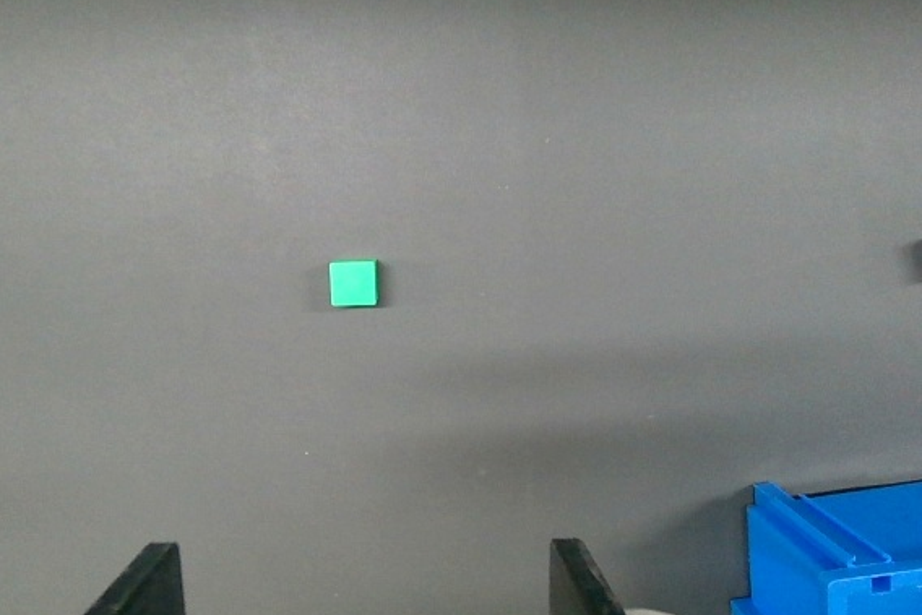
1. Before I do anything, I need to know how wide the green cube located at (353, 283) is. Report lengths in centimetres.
~4.2 cm
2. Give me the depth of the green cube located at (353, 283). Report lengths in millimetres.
~505 mm
